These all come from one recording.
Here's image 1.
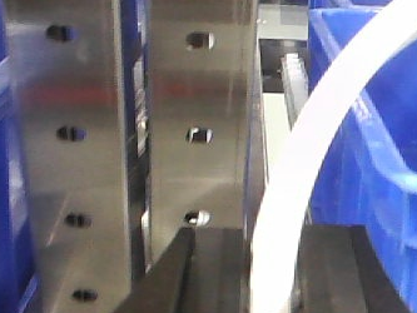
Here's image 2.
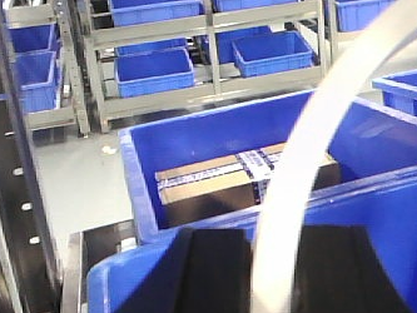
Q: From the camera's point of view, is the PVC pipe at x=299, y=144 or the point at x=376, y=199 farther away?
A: the point at x=376, y=199
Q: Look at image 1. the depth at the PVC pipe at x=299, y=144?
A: 119 millimetres
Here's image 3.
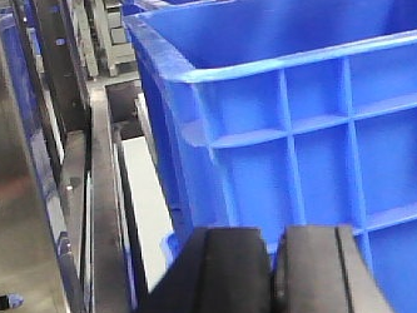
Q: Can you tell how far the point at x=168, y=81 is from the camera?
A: 264 millimetres
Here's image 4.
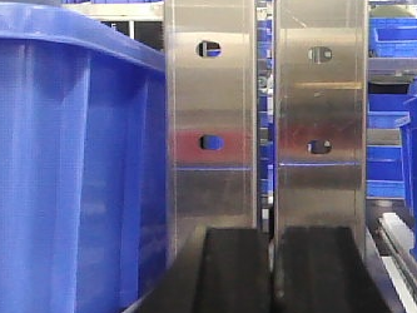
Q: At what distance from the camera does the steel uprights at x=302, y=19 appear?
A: 316 millimetres
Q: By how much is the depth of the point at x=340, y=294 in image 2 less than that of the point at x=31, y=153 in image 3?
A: 150 millimetres
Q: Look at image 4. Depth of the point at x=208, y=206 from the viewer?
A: 344 millimetres
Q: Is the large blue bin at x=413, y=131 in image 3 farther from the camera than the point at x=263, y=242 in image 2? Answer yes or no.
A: yes
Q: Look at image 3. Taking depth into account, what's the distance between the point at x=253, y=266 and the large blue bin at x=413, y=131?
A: 190 millimetres
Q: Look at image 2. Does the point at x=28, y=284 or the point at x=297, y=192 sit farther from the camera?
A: the point at x=28, y=284
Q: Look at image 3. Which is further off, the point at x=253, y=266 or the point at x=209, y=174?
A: the point at x=209, y=174
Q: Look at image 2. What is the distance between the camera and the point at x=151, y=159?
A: 1033 millimetres
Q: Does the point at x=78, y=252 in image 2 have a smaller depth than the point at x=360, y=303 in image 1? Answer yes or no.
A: no
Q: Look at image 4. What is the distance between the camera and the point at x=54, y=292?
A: 301 millimetres
